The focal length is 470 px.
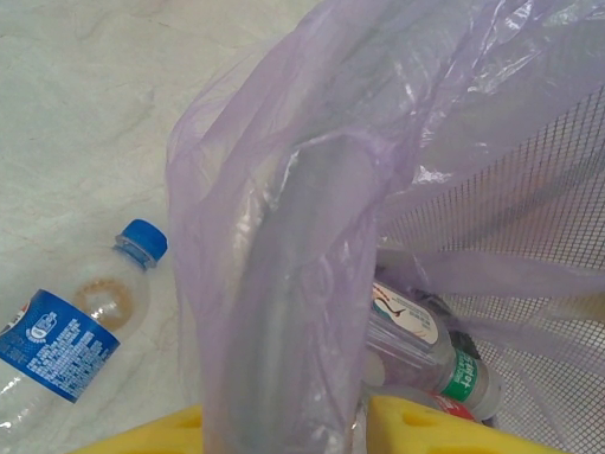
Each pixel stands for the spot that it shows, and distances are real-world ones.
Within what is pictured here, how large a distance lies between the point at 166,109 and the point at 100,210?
0.098 m

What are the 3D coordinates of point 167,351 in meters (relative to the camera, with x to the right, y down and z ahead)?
(-0.092, 0.085, 0.313)

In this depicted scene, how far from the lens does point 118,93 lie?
1.200ft

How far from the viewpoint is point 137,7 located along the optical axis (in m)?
0.396

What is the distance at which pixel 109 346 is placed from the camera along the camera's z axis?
0.265m

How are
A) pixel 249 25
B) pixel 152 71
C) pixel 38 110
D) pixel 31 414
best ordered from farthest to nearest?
pixel 249 25 > pixel 152 71 > pixel 38 110 > pixel 31 414

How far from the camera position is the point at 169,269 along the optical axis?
333 millimetres

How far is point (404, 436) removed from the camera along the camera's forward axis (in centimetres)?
7.1

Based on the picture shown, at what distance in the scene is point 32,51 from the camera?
1.167 feet

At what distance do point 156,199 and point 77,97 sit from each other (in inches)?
3.95

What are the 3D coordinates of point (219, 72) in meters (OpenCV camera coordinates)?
(-0.070, -0.130, 0.397)

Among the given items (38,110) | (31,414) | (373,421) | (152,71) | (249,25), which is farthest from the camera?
(249,25)

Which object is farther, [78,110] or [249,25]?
[249,25]

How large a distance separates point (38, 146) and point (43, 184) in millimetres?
30

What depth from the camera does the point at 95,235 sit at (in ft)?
1.066

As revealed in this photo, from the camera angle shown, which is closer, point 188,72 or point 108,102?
point 108,102

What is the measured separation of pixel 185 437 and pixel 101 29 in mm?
392

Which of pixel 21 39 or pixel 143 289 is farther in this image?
pixel 21 39

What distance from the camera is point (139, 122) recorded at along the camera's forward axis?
0.362 meters

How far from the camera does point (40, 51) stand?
1.173 ft

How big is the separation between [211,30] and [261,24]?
0.155 feet

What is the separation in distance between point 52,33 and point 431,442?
41.0 cm

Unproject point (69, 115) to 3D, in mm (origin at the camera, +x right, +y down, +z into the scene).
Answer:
(-174, -83, 348)
